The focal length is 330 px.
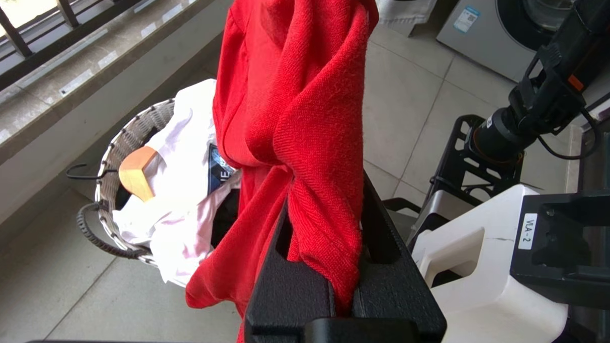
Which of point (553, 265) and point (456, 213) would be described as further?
point (456, 213)

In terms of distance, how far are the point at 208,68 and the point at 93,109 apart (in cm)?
46.5

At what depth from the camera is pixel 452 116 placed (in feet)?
4.351

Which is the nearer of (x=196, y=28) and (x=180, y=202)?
(x=180, y=202)

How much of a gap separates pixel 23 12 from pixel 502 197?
0.987 meters

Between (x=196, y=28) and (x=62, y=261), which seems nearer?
(x=62, y=261)

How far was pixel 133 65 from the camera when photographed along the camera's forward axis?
0.884 meters

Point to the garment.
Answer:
(298, 94)

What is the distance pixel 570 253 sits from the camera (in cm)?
28.1

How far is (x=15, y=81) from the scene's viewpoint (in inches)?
27.34

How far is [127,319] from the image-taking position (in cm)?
78.8

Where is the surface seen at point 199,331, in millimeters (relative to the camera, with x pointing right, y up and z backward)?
(-264, -402, -804)

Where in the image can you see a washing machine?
(500, 23)

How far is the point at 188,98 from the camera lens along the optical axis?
703 millimetres

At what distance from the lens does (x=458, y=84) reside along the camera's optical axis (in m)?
1.419

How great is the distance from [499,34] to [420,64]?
1.008 feet

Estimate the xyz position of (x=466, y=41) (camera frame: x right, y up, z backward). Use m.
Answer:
(0.691, 0.555, -1.415)

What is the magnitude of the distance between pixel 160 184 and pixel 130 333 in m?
0.420

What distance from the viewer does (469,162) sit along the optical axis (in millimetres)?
643
